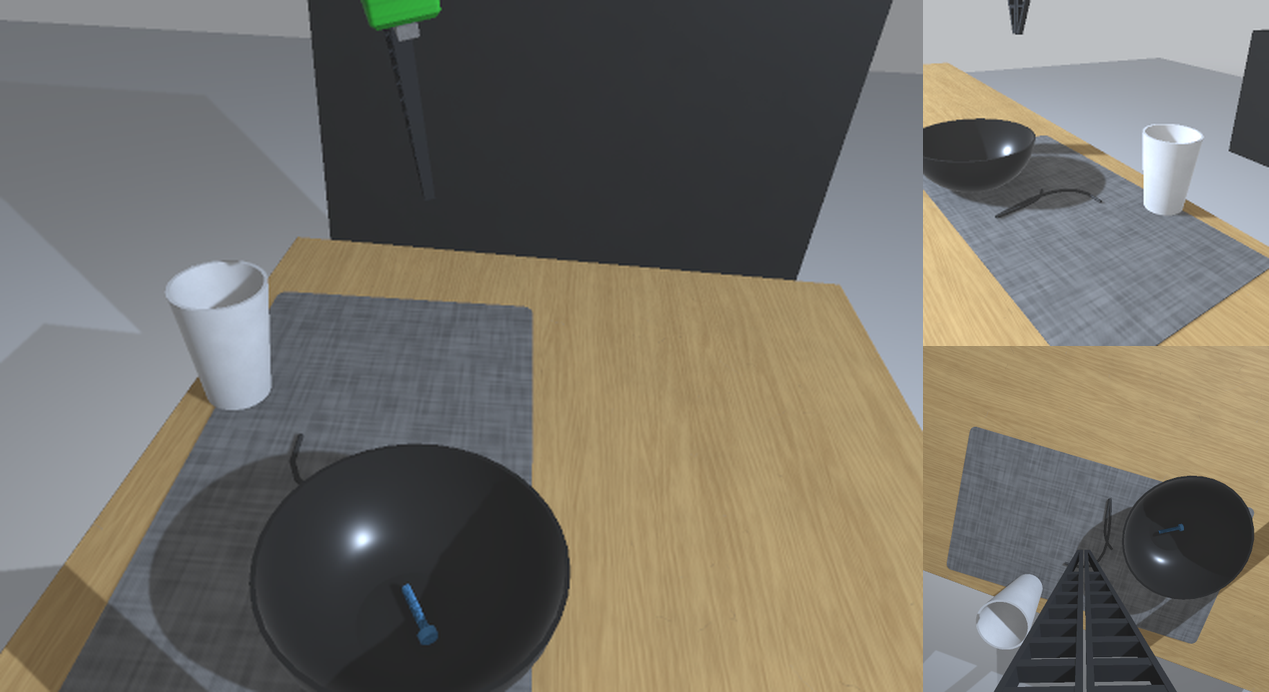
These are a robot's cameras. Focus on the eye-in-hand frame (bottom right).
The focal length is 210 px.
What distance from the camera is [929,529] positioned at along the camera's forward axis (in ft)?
1.220

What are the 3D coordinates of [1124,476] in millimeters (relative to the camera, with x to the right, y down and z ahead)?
(47, -71, 348)

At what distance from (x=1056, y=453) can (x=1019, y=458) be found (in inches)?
2.54

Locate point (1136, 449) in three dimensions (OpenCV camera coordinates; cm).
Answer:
(6.5, -11.2, 34.2)

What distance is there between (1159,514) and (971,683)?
1726 mm

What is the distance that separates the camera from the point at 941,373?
32.6 cm

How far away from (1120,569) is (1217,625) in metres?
0.207

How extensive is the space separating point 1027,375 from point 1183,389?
24.3 cm

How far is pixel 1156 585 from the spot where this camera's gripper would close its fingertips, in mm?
224

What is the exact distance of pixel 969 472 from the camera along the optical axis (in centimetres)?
35.1

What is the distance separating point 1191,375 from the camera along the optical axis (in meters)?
0.323

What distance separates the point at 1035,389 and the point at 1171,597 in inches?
15.01

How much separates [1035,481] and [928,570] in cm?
27.4

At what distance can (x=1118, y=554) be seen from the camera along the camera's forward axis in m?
0.372

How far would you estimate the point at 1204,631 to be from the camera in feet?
1.297

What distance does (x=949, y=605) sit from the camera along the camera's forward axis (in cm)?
123.4

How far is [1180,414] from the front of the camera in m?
0.332

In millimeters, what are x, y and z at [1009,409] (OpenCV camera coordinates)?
(-142, -179, 335)

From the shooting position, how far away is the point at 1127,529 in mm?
324
